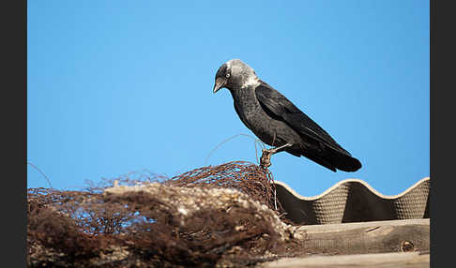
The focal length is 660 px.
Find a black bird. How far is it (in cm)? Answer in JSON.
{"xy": [279, 119], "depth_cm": 124.0}
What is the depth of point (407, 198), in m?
1.180
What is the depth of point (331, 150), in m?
1.249
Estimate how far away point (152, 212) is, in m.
0.815
